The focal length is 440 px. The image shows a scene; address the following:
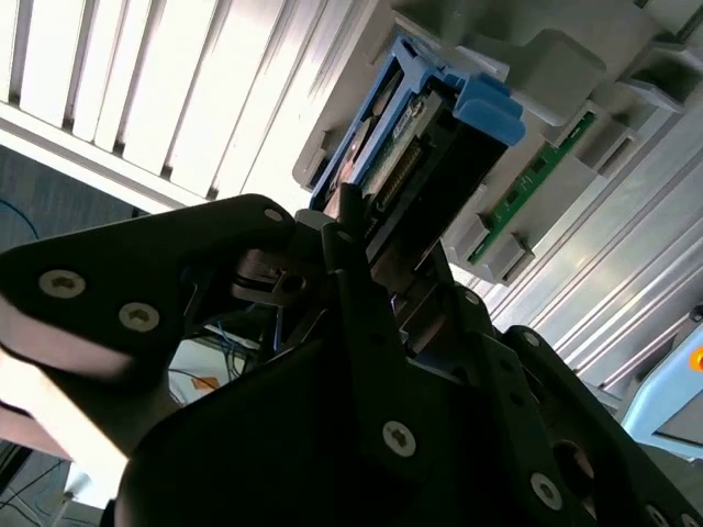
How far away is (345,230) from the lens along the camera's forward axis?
0.396ft

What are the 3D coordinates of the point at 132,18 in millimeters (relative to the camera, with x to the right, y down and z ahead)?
(-149, -167, 295)

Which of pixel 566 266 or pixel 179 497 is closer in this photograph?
pixel 179 497

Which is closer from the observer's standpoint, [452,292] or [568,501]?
[568,501]

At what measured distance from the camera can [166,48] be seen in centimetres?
30.4

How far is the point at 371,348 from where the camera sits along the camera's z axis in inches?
3.20

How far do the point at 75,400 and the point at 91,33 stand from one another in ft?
1.079

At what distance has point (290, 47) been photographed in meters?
0.301

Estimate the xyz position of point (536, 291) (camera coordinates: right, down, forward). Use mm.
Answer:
(171, 28, 398)

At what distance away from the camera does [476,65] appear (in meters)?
0.295

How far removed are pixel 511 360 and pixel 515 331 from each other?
0.029 metres

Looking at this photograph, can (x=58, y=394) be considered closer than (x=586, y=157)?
Yes

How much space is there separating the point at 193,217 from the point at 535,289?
365mm

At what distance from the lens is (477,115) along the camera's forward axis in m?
0.108

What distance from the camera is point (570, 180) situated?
336 millimetres

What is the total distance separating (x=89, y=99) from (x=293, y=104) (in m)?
0.155

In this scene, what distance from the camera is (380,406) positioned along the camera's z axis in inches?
2.76

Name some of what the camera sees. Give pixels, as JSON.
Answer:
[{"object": "disk", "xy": [417, 132]}]
